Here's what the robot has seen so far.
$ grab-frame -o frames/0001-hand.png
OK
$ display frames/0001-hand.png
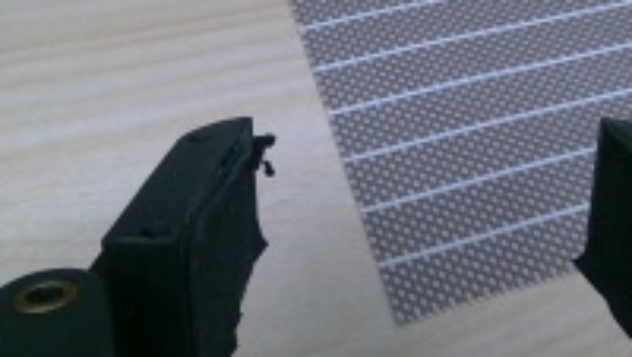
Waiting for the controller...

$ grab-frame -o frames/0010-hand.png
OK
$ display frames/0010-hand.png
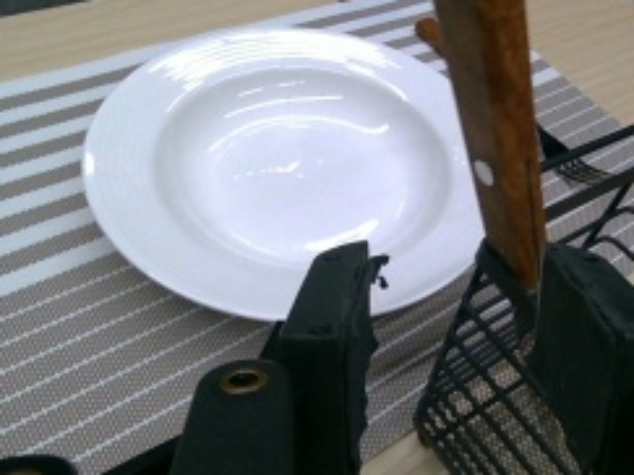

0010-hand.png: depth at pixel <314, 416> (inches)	3.0
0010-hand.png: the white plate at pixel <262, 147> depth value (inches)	13.1
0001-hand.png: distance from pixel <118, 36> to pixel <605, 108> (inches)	4.7
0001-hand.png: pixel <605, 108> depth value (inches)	6.3
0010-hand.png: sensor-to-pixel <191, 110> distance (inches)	12.9
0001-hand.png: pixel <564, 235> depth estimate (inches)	5.7
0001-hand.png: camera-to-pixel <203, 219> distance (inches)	3.1
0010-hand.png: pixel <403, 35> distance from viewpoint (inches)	16.7
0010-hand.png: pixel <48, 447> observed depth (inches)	9.3
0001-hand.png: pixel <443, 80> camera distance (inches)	6.4
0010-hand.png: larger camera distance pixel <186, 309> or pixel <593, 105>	pixel <593, 105>
